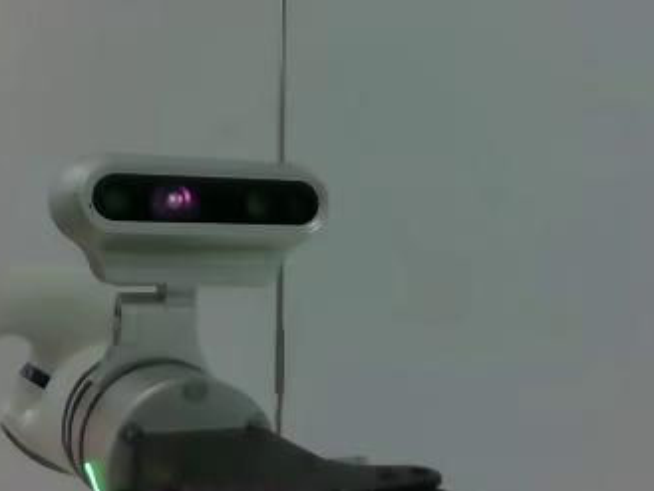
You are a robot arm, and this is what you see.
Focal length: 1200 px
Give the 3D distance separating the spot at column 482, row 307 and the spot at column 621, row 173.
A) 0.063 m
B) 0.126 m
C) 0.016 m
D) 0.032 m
B)
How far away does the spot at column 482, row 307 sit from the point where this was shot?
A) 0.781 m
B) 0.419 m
A)
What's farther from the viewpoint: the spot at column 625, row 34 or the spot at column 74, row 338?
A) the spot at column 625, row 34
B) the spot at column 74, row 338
A)
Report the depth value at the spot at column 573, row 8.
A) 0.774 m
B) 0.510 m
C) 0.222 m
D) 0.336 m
A)
